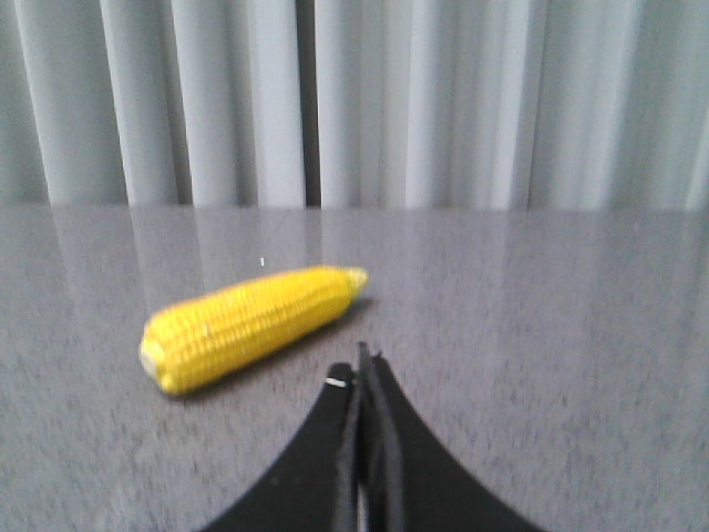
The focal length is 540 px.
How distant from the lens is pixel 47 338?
39.8cm

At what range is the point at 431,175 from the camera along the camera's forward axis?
702mm

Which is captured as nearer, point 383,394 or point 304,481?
point 304,481

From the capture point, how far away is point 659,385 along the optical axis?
1.099 feet

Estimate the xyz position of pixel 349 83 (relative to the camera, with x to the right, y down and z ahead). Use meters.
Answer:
(-0.002, -0.208, 0.672)

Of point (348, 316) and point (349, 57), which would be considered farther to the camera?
point (349, 57)

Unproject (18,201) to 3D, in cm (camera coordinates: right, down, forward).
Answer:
(-46.5, -7.3, 76.9)

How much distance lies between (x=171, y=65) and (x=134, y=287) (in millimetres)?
352

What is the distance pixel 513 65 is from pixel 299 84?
260 millimetres

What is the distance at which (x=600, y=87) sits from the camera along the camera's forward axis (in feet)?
2.149

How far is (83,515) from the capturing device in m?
0.245

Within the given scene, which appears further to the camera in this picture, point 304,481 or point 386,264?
point 386,264

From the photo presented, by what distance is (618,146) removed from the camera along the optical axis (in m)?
0.672

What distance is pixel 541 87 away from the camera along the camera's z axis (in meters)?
0.668

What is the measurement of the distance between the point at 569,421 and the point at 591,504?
0.059 meters

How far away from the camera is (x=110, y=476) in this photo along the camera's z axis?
268 millimetres

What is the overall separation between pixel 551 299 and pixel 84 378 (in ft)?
1.154

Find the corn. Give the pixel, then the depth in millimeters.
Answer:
(249, 324), 342 millimeters
